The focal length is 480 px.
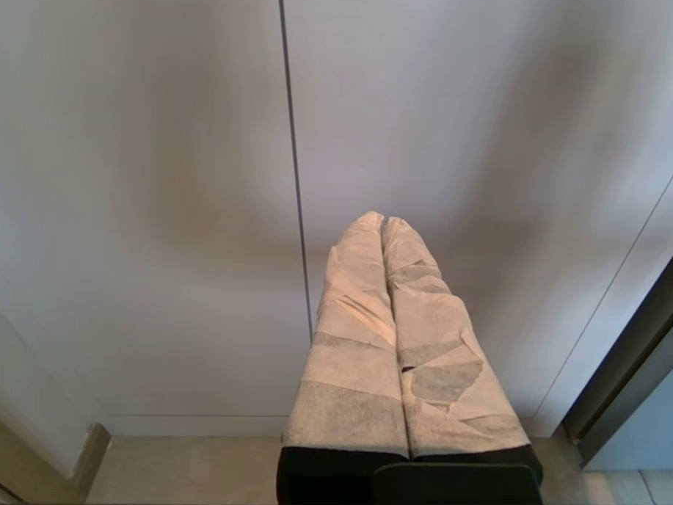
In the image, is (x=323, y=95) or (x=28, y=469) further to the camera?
(x=28, y=469)

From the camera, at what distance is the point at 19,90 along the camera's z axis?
0.453 metres

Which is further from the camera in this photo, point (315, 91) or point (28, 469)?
point (28, 469)

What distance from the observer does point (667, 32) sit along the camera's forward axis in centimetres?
45.1

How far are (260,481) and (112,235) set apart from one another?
0.646 m

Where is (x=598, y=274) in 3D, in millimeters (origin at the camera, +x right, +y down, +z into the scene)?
(382, 33, 690)

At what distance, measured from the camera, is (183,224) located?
22.83 inches

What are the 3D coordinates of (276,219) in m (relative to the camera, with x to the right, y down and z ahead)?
(-0.074, -0.039, 0.584)

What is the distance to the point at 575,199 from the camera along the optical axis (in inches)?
23.17

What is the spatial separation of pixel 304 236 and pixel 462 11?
30.7cm

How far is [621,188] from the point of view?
579 mm

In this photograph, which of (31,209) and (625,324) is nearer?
(31,209)

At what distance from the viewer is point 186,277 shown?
646mm

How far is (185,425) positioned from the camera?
0.944 meters

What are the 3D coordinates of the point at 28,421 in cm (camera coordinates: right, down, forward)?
(-45.6, 25.1, 70.0)

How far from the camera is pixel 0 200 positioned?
53.5cm

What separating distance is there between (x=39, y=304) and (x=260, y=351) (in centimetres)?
32.4

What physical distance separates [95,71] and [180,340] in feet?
1.394

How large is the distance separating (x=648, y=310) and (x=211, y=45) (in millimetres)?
752

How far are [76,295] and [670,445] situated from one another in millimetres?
1104

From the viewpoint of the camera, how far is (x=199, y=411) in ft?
2.982
